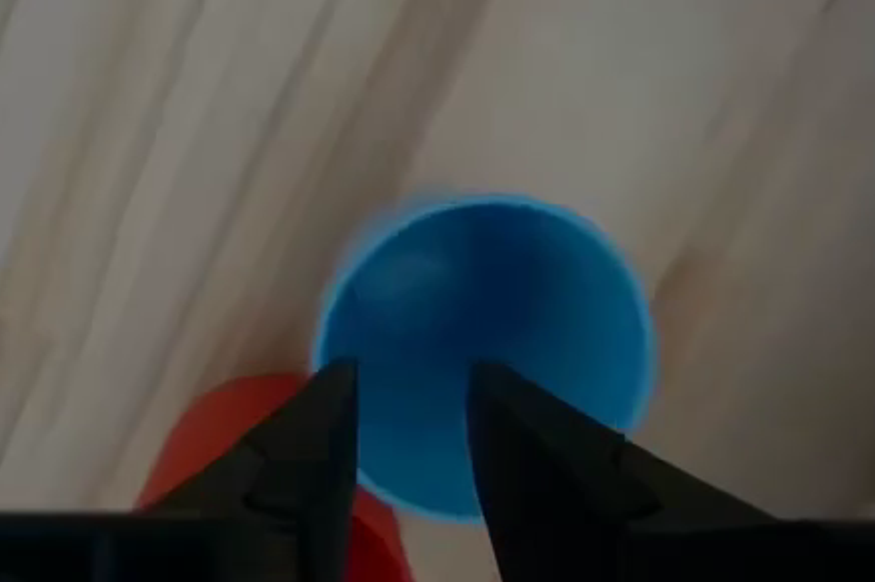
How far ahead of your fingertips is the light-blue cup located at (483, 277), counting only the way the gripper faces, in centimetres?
It's 11.9 centimetres.

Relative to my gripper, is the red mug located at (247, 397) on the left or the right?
left

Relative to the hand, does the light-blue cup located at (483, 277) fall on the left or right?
Looks like right.

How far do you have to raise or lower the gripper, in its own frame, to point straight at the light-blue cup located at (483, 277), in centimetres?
Move the gripper 2.1 centimetres down.

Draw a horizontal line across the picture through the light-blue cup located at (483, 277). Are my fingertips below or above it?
The fingertips appear below the light-blue cup located at (483, 277) in the picture.

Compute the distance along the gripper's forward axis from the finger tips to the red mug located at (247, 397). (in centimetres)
Close to 9.9 centimetres.

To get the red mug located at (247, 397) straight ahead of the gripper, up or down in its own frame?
Go down.

